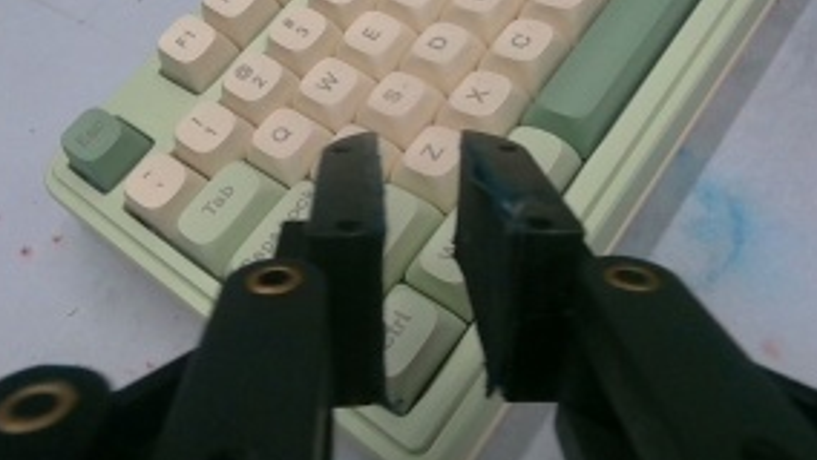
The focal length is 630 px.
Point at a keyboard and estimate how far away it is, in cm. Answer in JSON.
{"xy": [530, 12], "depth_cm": 16.1}
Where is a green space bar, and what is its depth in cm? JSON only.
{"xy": [582, 99], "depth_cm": 14.3}
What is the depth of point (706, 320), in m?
0.069
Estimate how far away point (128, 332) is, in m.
0.181
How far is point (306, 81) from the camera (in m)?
0.164
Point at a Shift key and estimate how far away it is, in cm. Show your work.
Position in the image: (222, 217)
Opposite edges: (191, 258), (257, 171)
Apparent span = sqrt((257 - 191)^2 + (258 - 171)^2) = 109 px
Real span: about 2.6 cm
Distance from the camera = focal length * real span / apparent span = 630 * 2.6 / 109 = 15.0 cm
